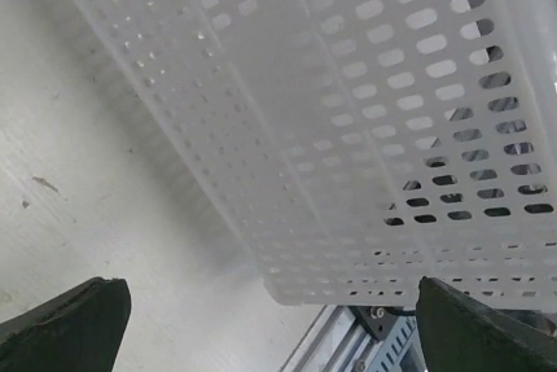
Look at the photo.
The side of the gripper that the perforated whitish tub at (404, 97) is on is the right.
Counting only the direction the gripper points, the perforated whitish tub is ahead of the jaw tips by 3.3 inches.
